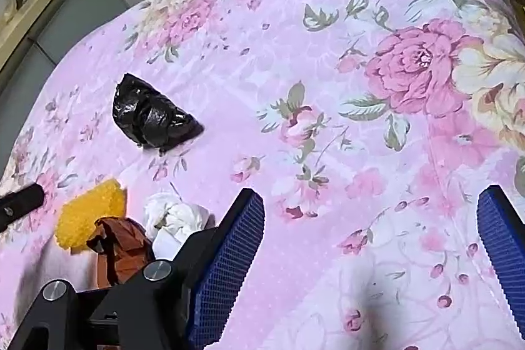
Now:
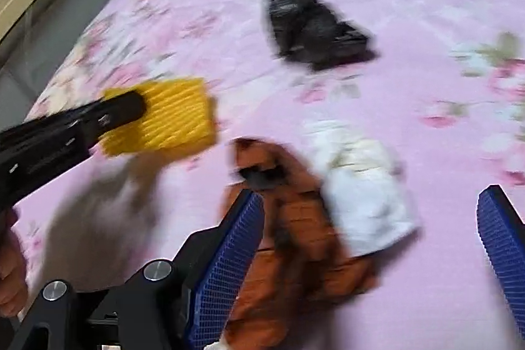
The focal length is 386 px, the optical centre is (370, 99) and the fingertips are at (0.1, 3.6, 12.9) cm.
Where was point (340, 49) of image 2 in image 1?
[173, 132]
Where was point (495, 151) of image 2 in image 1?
[280, 193]
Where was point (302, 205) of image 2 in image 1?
[129, 259]
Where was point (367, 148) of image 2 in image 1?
[178, 210]
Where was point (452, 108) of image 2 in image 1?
[252, 162]
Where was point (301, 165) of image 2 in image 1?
[129, 231]
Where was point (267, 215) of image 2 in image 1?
[107, 269]
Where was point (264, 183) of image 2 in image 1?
[103, 247]
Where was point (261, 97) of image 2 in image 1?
[131, 181]
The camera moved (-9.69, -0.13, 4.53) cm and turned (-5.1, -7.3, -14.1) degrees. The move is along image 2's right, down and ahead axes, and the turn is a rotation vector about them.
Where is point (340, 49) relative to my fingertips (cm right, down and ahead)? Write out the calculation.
In image 1: (173, 132)
Lens distortion: too large to triangulate
Depth by eye ~ 24.2 cm
Right of the camera = (x - centre x) * depth / focal length = (340 - 370) * 24.2 / 386 = -1.9 cm
Down from the camera = (y - centre y) * depth / focal length = (49 - 99) * 24.2 / 386 = -3.1 cm
From the fingertips = (right, down, depth) - fingertips = (-1.9, -3.1, 24.2) - (0.1, 3.6, 12.9) = (-2.0, -6.7, 11.3) cm
Between the fingers? no
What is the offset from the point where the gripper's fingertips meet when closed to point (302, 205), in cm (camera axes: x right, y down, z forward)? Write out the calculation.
In image 1: (129, 259)
Lens distortion: too large to triangulate
Depth by eye ~ 14.2 cm
Right of the camera ~ -2.6 cm
Down from the camera ~ 4.1 cm
From the fingertips = (right, down, depth) - fingertips = (-2.6, 4.1, 14.2) - (0.1, 3.6, 12.9) = (-2.7, 0.5, 1.3) cm
Between the fingers? maybe
